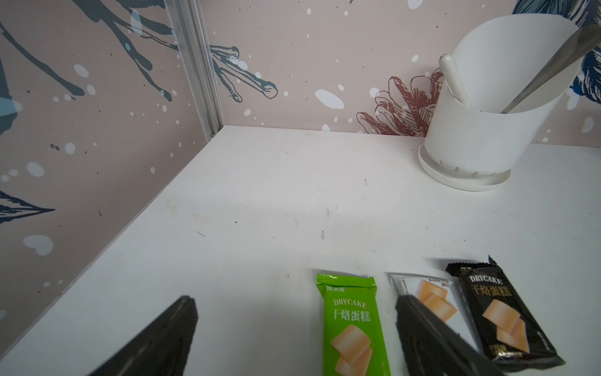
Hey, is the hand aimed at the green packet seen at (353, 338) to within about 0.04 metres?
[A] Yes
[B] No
[B]
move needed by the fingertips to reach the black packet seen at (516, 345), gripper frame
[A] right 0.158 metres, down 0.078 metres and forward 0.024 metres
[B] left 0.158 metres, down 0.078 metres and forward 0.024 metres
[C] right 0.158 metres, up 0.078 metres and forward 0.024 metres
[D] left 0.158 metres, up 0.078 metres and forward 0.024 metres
[A]
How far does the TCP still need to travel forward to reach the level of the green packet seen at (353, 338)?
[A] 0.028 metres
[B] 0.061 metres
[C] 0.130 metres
[A]
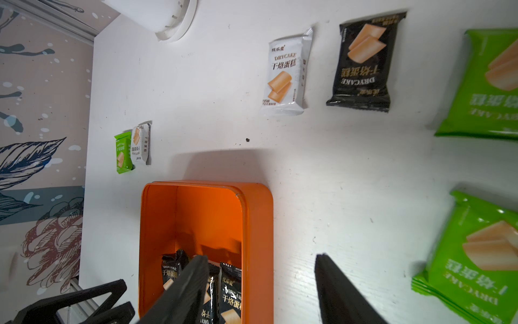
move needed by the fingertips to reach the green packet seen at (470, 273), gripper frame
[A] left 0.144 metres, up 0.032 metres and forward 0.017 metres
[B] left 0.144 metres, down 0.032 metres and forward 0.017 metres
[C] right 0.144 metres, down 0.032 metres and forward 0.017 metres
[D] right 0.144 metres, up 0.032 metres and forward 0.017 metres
[C]
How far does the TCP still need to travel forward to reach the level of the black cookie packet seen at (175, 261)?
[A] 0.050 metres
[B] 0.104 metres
[B]
